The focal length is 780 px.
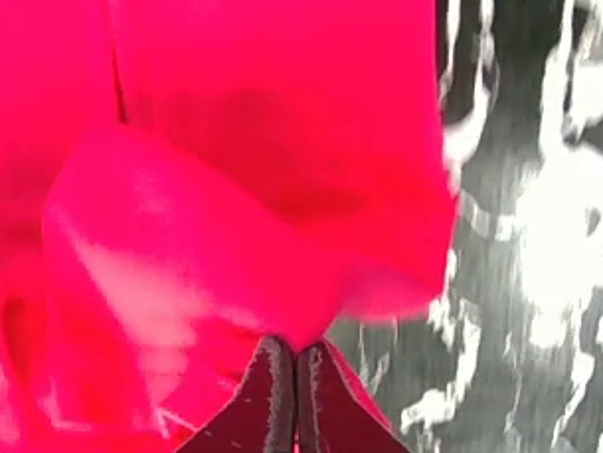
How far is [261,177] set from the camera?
0.873ft

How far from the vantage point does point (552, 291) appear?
0.263m

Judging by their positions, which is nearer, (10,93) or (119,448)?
(119,448)

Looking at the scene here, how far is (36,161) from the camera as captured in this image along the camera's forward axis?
0.288m

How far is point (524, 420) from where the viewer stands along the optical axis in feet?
0.933

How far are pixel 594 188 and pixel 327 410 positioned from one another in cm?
17.3

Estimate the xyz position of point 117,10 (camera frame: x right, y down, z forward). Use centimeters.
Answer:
(-6.1, -7.1, 26.0)

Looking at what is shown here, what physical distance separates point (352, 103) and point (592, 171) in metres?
0.079

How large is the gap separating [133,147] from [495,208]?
120 mm

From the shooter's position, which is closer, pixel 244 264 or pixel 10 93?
pixel 244 264

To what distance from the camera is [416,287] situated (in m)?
0.261

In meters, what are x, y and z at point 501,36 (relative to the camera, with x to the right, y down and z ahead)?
(0.061, -0.058, 0.239)

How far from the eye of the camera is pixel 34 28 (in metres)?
0.270

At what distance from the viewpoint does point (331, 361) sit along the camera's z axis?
13.0cm

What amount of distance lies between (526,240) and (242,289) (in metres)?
0.126

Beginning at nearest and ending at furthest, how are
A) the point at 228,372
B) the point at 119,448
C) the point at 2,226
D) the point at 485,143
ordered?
the point at 228,372 < the point at 119,448 < the point at 485,143 < the point at 2,226

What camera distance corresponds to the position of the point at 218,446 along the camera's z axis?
3.61 inches

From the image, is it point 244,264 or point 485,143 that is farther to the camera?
point 485,143

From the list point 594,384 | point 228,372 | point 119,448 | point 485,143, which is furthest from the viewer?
point 594,384

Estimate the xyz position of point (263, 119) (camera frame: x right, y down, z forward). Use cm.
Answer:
(-1.3, -3.5, 26.1)

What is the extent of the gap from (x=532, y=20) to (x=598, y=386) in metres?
0.129

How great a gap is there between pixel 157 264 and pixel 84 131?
0.376 feet

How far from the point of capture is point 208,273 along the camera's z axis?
0.575 ft
